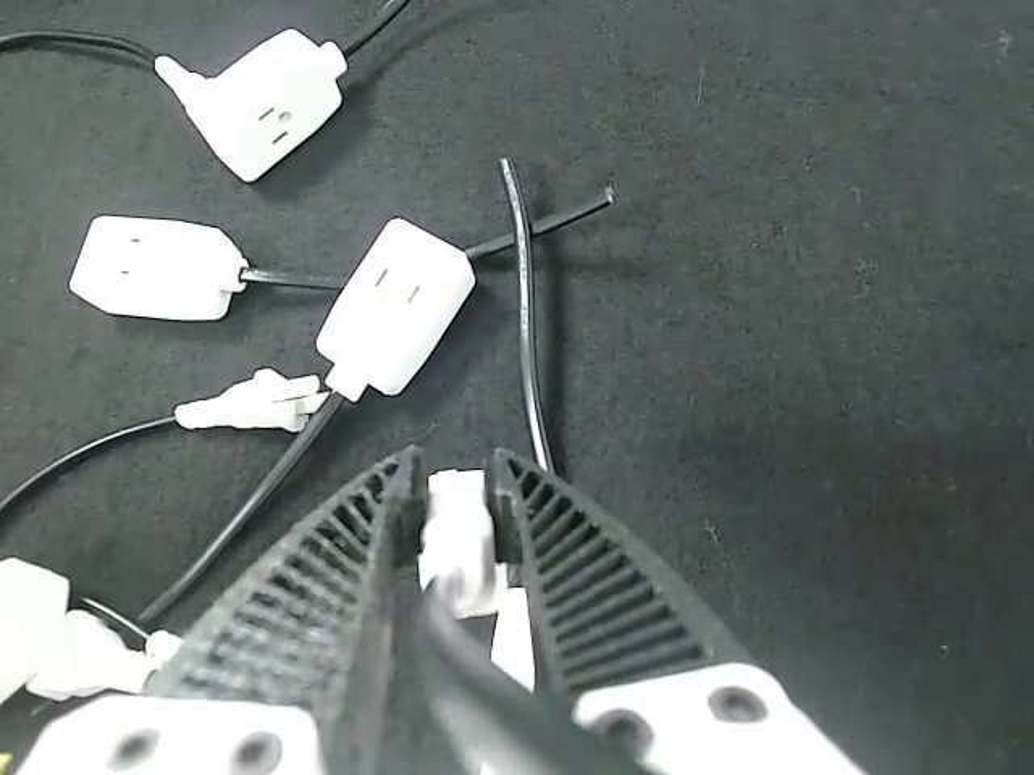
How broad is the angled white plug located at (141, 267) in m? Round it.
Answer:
0.03m.
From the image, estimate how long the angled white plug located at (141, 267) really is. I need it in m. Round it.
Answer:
0.06m.
